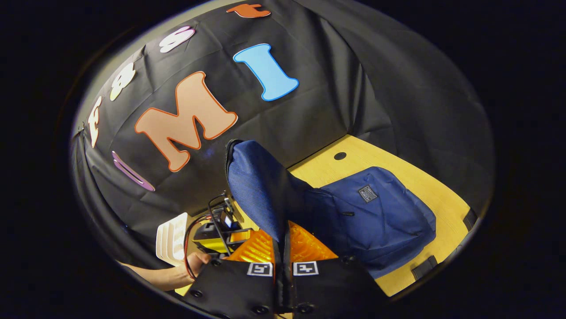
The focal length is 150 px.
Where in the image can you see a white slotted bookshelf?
[170,237]

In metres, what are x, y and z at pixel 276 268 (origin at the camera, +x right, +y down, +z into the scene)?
(-0.003, 0.074, 0.066)

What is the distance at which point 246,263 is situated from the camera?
0.063 meters

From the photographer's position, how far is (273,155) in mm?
557

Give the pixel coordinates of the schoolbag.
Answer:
(380, 212)

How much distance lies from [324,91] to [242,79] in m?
0.327

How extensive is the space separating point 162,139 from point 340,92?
0.751 m

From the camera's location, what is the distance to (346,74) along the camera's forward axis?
0.466 m

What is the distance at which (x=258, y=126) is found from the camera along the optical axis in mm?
498

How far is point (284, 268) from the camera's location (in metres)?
0.067

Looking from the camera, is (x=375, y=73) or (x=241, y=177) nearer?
(x=241, y=177)

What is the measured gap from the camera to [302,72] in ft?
1.494

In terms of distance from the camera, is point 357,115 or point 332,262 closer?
point 332,262

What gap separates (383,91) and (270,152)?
24.72 inches

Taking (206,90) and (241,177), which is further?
(206,90)

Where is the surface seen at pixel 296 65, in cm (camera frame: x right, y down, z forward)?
(6.0, -45.2, 44.7)

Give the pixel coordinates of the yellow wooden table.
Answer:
[424, 190]

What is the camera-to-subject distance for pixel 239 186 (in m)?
0.119

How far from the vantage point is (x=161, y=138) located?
39.5 cm

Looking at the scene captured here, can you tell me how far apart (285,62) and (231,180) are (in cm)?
58.0
